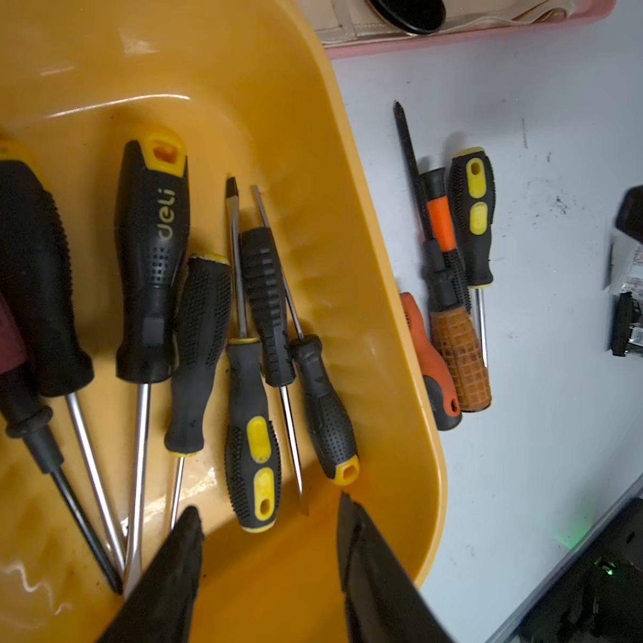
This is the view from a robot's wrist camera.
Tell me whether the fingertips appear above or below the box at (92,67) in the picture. Below
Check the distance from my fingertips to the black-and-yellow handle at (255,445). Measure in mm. 69 mm
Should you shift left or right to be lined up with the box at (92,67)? Left
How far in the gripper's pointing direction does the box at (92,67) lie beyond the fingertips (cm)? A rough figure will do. 10 cm
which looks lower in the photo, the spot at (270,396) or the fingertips The fingertips
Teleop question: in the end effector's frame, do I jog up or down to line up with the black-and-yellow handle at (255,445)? Down
